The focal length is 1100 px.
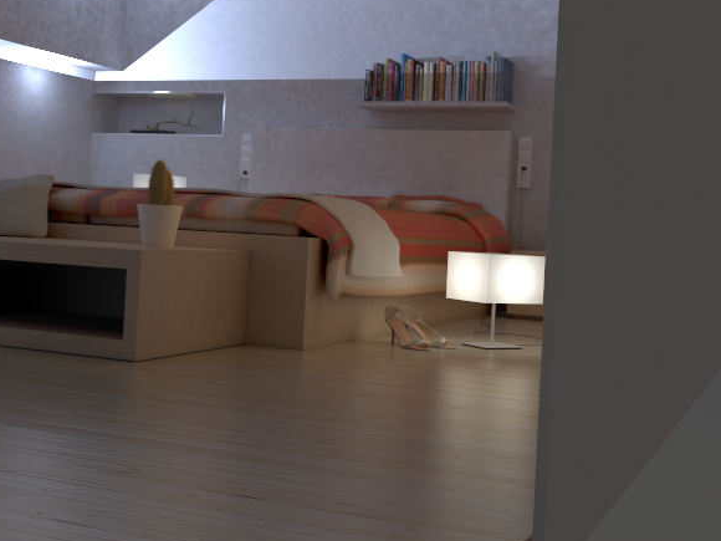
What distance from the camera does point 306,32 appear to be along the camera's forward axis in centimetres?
682

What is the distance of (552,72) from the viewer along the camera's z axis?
20.5 ft

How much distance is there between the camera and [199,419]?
2.20 m

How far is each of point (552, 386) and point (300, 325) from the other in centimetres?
231

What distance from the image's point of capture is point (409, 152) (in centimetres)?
647

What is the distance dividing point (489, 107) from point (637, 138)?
14.9ft

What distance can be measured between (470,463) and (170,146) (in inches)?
219

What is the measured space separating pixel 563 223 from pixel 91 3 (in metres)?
6.24

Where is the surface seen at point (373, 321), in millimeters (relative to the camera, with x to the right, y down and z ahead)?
(47, 187, 4085)

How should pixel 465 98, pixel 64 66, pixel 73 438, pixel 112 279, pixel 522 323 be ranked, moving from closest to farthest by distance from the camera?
1. pixel 73 438
2. pixel 112 279
3. pixel 522 323
4. pixel 465 98
5. pixel 64 66

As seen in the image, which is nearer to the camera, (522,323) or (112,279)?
(112,279)

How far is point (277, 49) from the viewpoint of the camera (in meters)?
6.89

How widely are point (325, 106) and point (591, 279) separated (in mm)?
5461

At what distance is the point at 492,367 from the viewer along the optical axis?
336cm

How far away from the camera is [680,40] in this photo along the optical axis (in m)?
2.22

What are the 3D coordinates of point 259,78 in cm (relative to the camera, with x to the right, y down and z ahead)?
(-64, -122, 694)

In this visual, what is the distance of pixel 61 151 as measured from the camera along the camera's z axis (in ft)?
23.4

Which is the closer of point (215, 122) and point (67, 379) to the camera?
point (67, 379)

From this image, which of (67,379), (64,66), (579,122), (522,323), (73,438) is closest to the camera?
(579,122)

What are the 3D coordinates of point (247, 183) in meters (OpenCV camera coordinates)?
(-0.72, -0.55, 6.98)

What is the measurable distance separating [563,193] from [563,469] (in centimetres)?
33

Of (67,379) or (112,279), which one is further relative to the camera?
(112,279)

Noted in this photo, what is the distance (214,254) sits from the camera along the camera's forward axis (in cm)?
337
